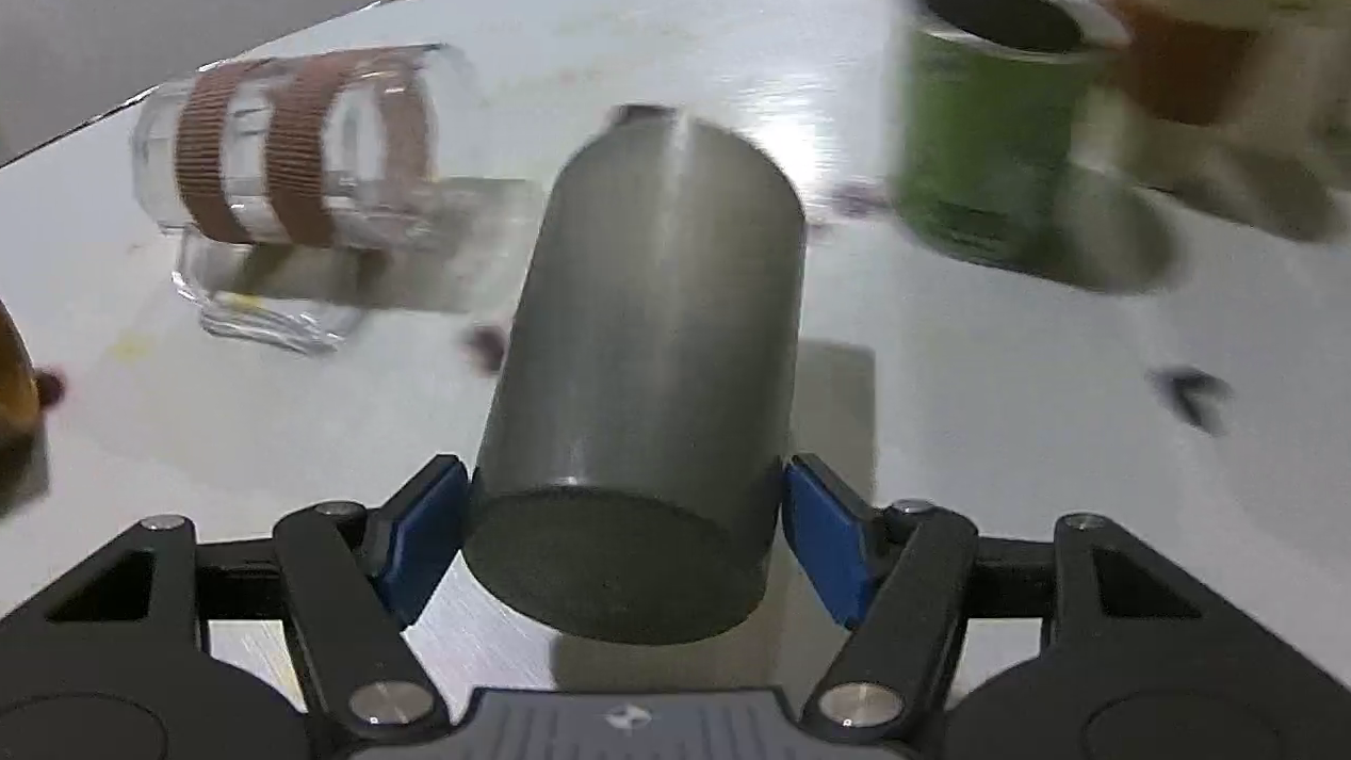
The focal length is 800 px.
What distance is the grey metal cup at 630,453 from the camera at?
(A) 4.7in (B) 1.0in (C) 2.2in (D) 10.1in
A
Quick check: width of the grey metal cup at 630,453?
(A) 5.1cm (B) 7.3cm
A
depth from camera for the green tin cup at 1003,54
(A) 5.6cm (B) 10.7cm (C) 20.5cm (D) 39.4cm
C
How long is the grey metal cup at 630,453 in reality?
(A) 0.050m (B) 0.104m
B
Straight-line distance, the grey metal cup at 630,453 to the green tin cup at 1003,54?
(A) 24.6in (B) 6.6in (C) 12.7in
B
